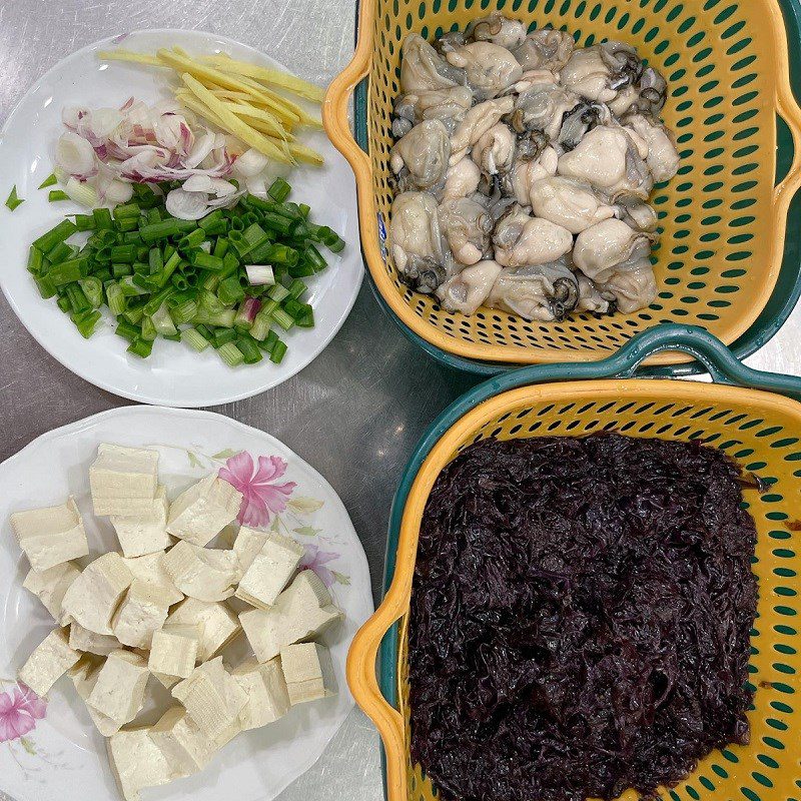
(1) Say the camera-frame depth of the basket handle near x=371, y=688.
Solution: 38.1 centimetres.
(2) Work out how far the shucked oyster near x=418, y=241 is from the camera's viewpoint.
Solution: 46.9 centimetres.
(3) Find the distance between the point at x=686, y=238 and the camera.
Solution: 51.4 centimetres.
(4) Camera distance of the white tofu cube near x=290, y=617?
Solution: 48.4 centimetres.
